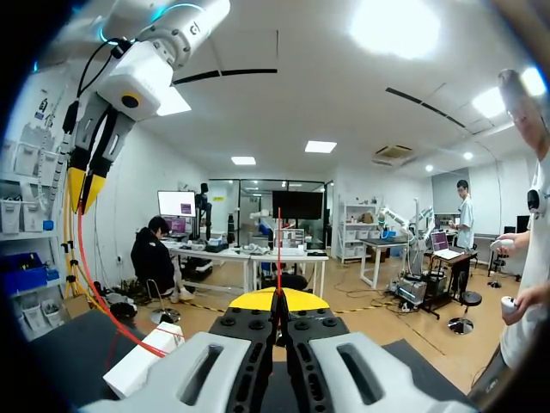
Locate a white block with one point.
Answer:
(142,356)

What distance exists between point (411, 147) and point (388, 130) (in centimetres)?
99.1

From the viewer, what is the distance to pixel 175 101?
1808mm

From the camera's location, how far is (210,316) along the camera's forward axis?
1.716m

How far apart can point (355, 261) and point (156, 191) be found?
4859 millimetres

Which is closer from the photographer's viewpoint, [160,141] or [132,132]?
[132,132]

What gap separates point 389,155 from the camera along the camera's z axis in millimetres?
3472

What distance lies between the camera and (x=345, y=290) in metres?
2.561

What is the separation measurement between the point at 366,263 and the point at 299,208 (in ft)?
9.528

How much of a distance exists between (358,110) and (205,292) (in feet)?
11.096

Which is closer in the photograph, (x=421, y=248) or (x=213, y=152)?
(x=421, y=248)

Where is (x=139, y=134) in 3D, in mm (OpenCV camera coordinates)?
(-2455, -1330, 2268)

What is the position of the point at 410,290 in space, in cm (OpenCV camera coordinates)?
(169.7, 103.5, 173.0)

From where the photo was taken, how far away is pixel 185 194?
217.9 cm

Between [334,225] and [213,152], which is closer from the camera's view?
[213,152]

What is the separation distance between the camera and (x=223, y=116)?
7.945 feet

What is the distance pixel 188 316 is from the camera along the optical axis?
1.618 meters

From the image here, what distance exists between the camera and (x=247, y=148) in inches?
150.95
